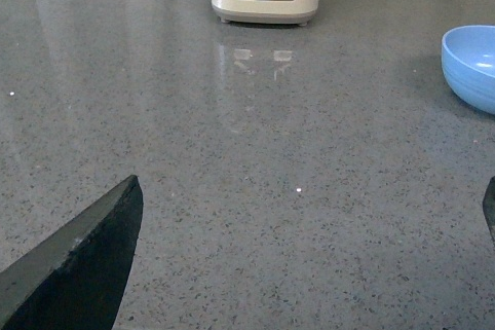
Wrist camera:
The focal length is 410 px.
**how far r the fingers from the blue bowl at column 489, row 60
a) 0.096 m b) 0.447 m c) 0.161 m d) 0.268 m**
b) 0.447 m

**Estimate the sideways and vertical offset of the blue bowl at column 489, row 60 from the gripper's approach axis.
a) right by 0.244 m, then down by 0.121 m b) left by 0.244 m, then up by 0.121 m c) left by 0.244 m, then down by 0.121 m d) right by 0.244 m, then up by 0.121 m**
a) right by 0.244 m, then down by 0.121 m

